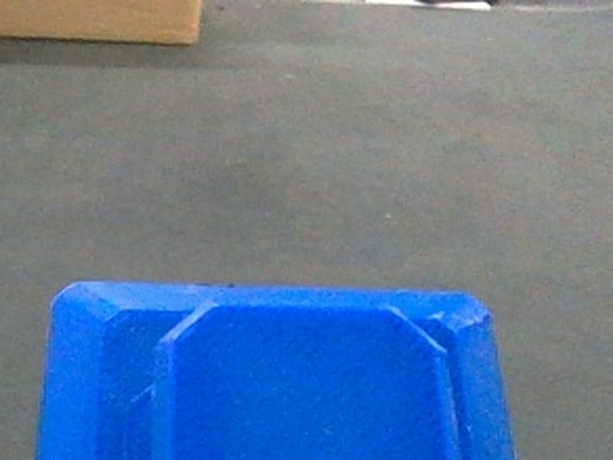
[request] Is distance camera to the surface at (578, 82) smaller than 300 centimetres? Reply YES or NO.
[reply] YES
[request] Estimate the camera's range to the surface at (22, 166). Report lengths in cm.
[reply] About 75.1 centimetres
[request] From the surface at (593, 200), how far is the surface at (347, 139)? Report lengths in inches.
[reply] About 9.4 inches
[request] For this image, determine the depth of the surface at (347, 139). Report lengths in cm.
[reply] About 88.8 centimetres
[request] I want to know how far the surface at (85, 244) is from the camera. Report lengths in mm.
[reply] About 627 millimetres
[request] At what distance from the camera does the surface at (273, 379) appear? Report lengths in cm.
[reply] About 7.3 centimetres
